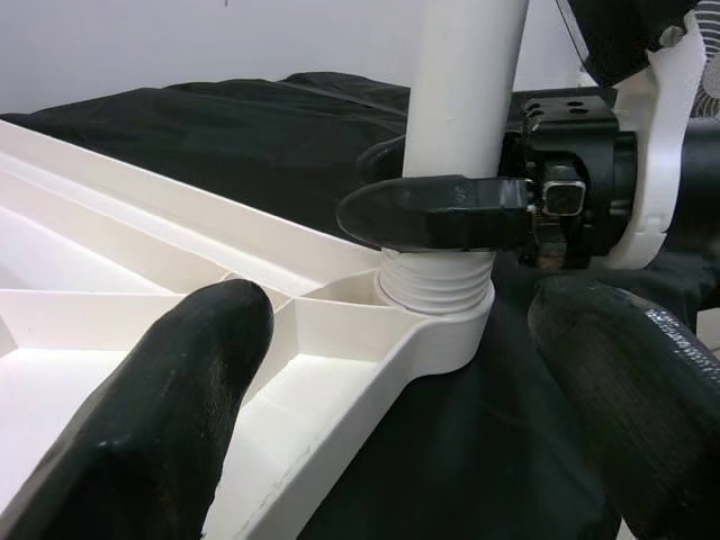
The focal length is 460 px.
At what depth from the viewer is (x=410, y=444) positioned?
7.03 inches

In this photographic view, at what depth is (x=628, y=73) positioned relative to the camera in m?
0.135

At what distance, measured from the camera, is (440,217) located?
148 mm

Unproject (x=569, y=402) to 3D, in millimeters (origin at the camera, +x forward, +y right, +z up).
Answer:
(84, 38, -25)

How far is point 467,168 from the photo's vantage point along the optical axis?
0.508 ft

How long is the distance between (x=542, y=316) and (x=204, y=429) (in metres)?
0.068

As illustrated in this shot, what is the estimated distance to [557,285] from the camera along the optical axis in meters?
0.093

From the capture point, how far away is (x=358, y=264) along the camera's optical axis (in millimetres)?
218

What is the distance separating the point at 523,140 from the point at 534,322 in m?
0.083

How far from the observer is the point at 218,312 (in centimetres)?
7.9

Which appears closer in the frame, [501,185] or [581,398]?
[581,398]

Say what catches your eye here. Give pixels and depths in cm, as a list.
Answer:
- threaded collar (438, 282): 17.6 cm

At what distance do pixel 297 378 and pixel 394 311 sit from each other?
0.162 feet

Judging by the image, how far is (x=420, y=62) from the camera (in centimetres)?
15.0

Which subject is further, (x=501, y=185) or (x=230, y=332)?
(x=501, y=185)

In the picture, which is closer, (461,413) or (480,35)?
(480,35)

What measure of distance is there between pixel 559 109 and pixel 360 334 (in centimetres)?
11.2

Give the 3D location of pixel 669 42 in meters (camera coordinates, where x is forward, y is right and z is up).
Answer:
(0.126, 0.084, 0.063)
